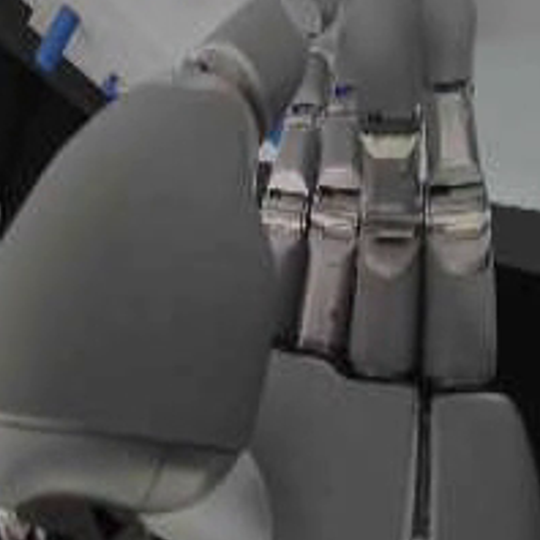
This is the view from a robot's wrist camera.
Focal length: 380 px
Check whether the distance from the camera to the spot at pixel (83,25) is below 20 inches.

Yes

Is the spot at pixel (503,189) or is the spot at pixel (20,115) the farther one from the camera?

The spot at pixel (20,115)

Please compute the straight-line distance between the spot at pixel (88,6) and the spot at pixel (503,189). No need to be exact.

10 inches

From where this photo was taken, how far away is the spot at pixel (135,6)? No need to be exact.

7 inches

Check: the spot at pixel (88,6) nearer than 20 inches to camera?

Yes

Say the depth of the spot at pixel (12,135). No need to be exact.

37 inches

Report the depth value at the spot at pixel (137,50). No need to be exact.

9 inches

